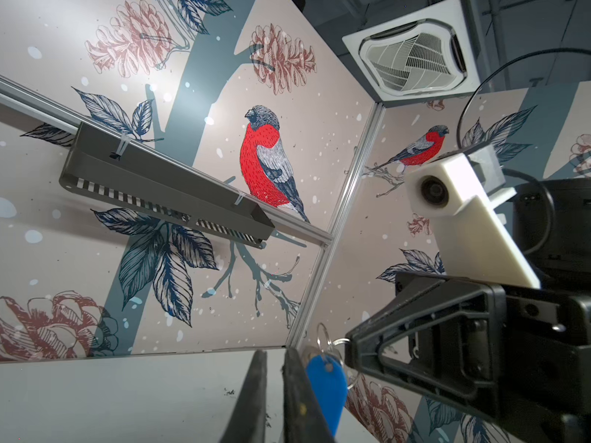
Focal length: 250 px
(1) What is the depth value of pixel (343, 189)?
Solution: 0.982 metres
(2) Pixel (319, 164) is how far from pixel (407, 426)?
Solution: 0.744 metres
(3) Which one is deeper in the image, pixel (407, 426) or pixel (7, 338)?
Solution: Pixel (407, 426)
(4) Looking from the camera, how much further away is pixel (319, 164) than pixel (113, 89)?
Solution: 0.429 metres
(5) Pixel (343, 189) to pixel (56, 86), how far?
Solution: 0.845 metres
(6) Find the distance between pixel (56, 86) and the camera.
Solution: 0.397 metres
